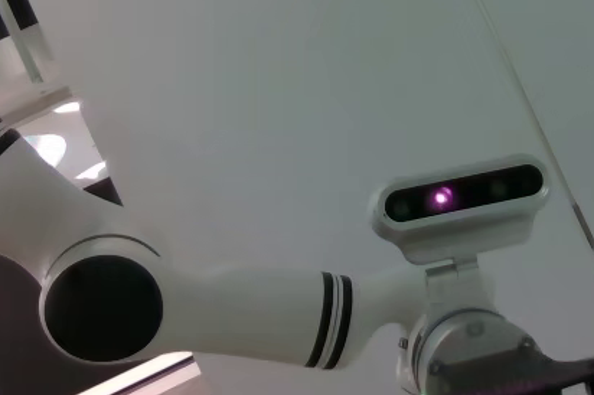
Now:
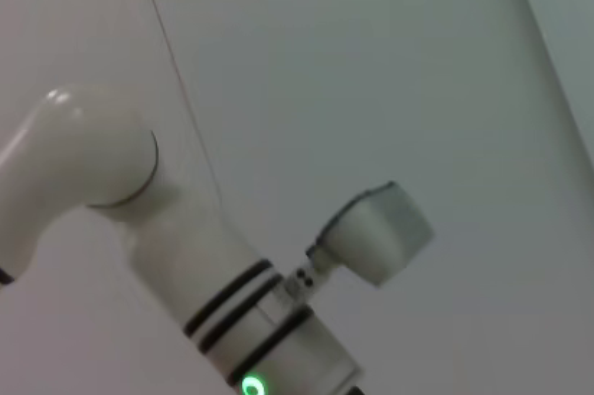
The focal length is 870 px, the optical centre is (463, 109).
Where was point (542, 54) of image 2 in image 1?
out of view
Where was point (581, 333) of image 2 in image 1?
out of view
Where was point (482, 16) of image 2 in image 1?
out of view
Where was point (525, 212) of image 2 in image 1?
out of view
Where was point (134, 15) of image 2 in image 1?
out of view
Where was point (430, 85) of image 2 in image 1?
out of view
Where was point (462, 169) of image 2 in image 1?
out of view
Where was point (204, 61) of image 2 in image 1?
out of view
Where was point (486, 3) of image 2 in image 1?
out of view
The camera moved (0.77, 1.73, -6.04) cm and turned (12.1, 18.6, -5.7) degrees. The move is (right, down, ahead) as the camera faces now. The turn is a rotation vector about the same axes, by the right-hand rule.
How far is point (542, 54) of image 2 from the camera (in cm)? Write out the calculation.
Match in image 1: out of view, so can't triangulate
Depth by eye ≈ 98.1 cm
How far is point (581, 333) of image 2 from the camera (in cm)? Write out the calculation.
Match in image 1: out of view, so can't triangulate
Depth by eye ≈ 91.9 cm
